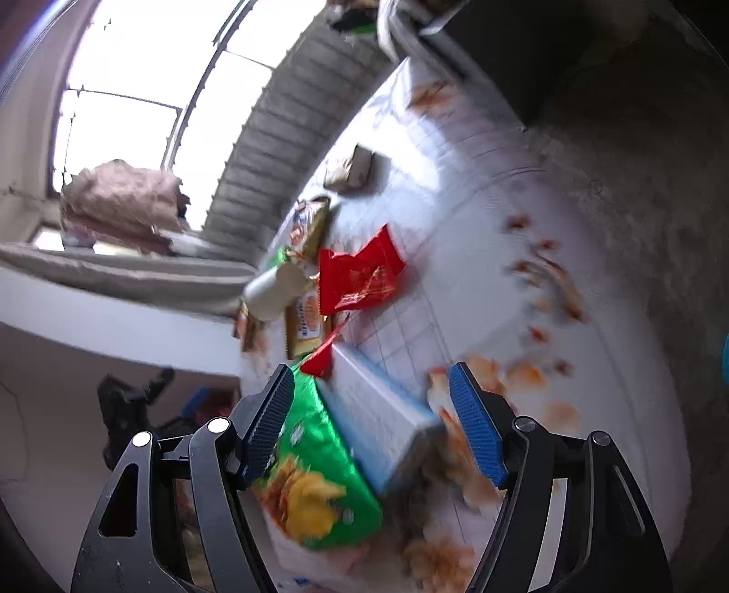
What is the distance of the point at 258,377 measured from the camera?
0.496 metres

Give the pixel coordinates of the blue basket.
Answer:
(726, 361)

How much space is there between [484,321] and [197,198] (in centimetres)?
226.9

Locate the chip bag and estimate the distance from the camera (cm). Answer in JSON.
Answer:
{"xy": [319, 479], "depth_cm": 19.0}

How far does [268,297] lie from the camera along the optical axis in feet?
1.212

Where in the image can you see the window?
(137, 69)

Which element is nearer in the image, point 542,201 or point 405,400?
point 542,201

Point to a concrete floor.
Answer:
[638, 160]

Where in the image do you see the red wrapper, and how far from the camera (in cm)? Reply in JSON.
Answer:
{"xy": [360, 278], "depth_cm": 25.9}

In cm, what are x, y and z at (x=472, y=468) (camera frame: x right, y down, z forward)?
(6.5, 11.0, 15.2)

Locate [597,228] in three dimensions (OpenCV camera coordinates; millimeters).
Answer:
(132, -42, 122)

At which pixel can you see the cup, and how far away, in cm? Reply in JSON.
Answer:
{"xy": [274, 292], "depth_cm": 36.4}

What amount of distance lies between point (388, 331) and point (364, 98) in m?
1.819

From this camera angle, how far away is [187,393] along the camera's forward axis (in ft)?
3.347

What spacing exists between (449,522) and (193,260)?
1.622m

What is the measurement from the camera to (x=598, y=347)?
112 mm

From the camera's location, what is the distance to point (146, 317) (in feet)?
3.159

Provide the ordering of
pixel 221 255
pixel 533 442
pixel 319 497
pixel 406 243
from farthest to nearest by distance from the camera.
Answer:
pixel 221 255, pixel 406 243, pixel 319 497, pixel 533 442

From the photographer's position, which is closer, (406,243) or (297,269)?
(406,243)

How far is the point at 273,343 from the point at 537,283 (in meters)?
0.414

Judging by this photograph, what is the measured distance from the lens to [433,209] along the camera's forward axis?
223mm

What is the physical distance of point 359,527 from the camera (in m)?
0.156

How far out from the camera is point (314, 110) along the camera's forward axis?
5.140ft
